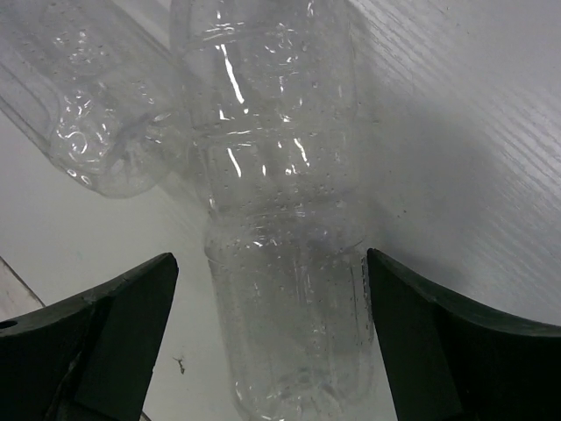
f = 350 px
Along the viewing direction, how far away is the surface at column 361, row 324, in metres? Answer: 0.162 m.
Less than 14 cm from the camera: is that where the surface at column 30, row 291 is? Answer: No.
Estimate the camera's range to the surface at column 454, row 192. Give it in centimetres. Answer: 13.6 cm.
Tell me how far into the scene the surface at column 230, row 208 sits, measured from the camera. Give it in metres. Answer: 0.158 m.
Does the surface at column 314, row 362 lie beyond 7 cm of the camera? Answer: Yes.
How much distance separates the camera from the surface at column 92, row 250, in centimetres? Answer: 23.5 cm.
